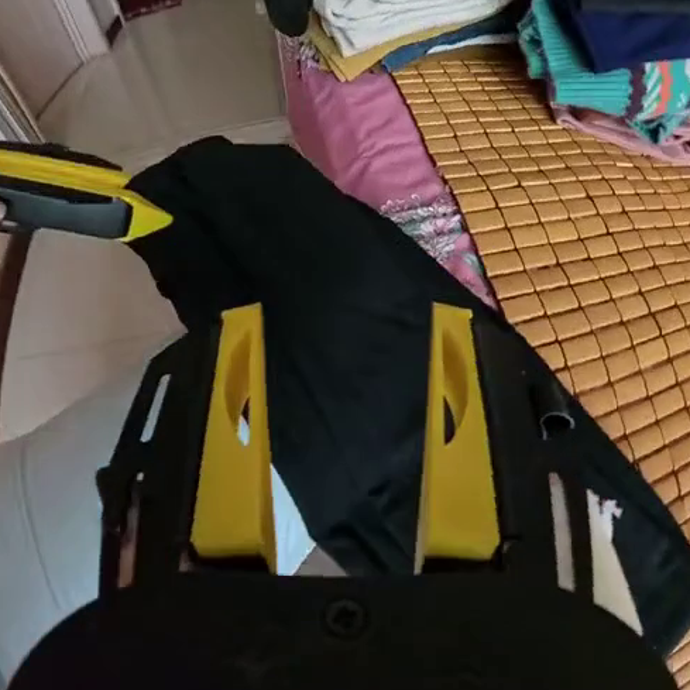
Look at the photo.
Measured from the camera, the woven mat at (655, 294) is 342 mm away.
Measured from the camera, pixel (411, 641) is 45 mm away.
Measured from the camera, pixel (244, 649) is 44 mm away.
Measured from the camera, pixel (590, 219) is 377 mm away.
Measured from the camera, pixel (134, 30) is 1659 mm away.
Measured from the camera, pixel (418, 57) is 469 mm away.
